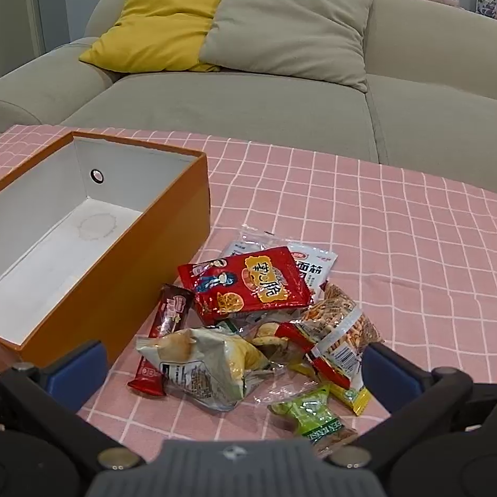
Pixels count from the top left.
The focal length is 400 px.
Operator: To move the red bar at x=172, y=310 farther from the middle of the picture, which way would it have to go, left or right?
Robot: left
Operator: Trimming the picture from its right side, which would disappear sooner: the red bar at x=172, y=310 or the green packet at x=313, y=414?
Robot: the green packet
